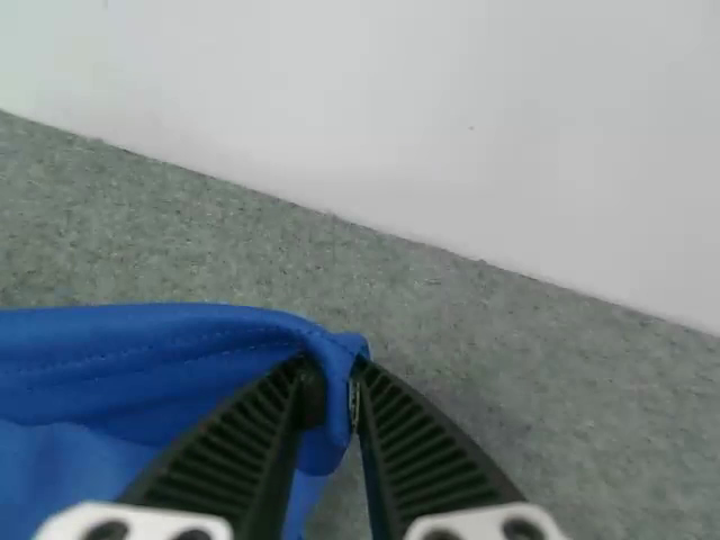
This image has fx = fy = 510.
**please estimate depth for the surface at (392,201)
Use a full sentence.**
In this image, the depth of the surface at (392,201) is roughly 43.6 centimetres.

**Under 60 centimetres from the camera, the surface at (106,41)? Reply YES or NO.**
YES

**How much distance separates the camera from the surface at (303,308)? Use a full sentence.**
The surface at (303,308) has a depth from the camera of 39.1 centimetres.

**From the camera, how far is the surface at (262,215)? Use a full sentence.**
The surface at (262,215) is at a depth of 42.8 centimetres.

